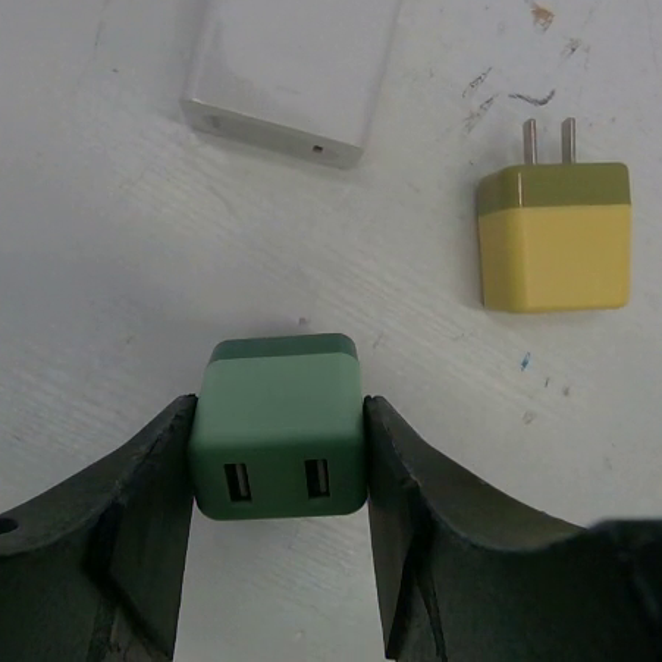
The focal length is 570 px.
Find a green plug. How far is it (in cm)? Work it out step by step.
Location: (275, 442)
Endpoints: (193, 431), (362, 423)
Size in the image = sqrt((362 - 193)^2 + (431 - 423)^2) = 169 px
True size: about 3.8 cm
Distance from the camera = focal length * true size / size in the image = 570 * 3.8 / 169 = 12.8 cm
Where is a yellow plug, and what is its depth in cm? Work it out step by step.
Location: (552, 225)
Endpoints: (479, 218), (630, 212)
Size in the image = sqrt((630 - 479)^2 + (218 - 212)^2) = 151 px
True size: about 4.4 cm
Distance from the camera = focal length * true size / size in the image = 570 * 4.4 / 151 = 16.6 cm
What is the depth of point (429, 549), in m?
0.07
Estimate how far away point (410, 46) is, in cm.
19.0
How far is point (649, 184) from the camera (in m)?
0.20
